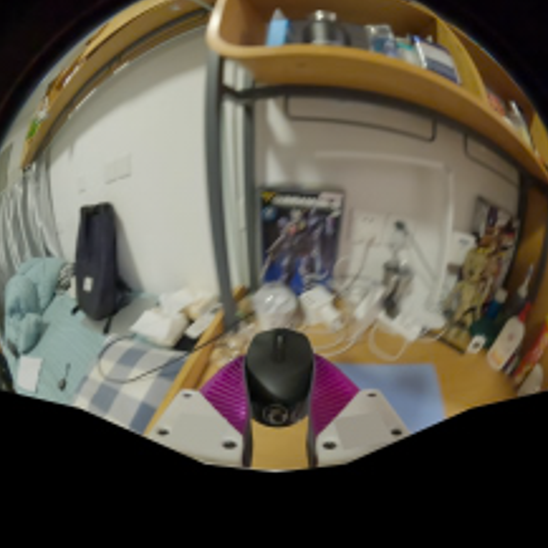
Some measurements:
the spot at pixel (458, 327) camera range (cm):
42.5
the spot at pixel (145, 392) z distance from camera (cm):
36.3
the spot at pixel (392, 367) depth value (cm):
39.9
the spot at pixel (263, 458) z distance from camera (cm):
25.9
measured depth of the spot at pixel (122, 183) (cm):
65.0
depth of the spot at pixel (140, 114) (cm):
50.3
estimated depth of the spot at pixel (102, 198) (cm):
70.4
